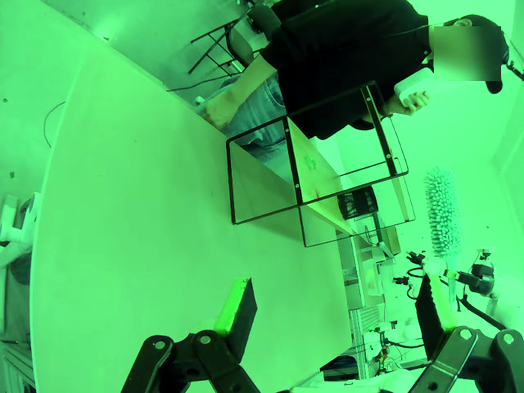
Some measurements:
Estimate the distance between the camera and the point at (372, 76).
798 mm
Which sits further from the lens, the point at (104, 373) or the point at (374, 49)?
the point at (374, 49)
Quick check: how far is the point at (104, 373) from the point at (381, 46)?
996 mm
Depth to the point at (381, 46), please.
735 mm
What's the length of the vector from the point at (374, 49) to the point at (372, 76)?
86 mm
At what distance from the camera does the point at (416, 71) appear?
778 mm
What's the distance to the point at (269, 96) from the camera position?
893 mm
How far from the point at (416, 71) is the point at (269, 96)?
486 mm
